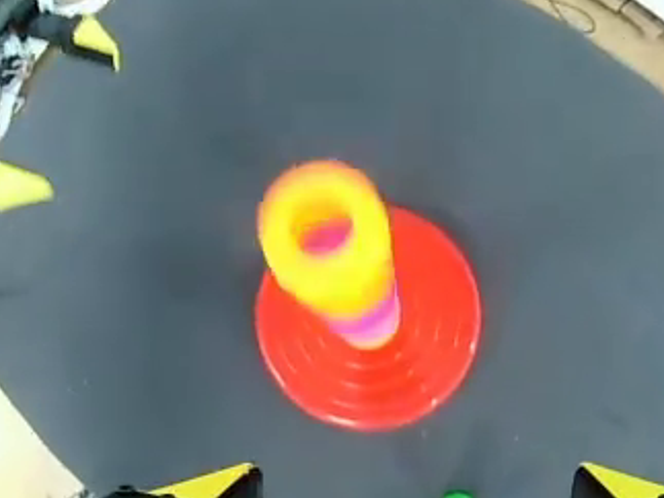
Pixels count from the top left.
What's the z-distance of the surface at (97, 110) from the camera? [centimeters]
42.2 centimeters
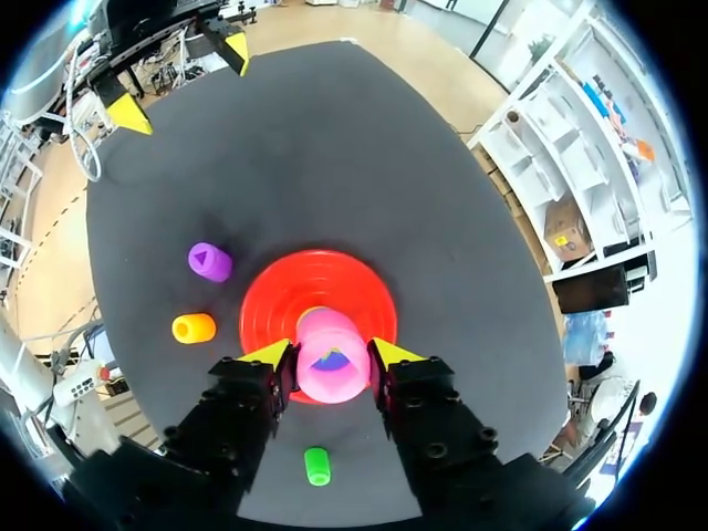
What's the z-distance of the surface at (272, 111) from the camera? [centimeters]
30.8 centimeters
